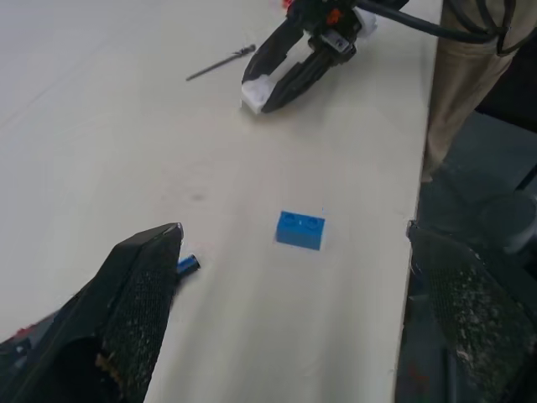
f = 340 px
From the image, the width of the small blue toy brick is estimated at 31 mm.
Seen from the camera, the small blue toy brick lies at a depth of 230 mm.
